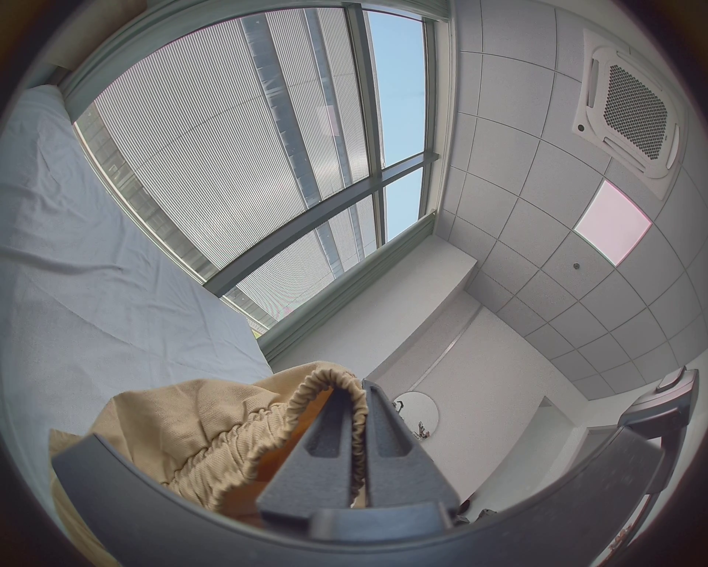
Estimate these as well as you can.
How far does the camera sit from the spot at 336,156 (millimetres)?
1301 mm
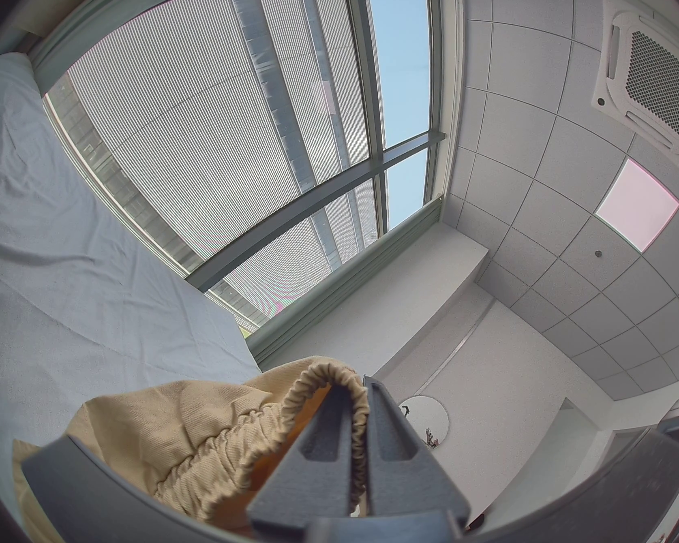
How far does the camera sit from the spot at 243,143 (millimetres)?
994 mm
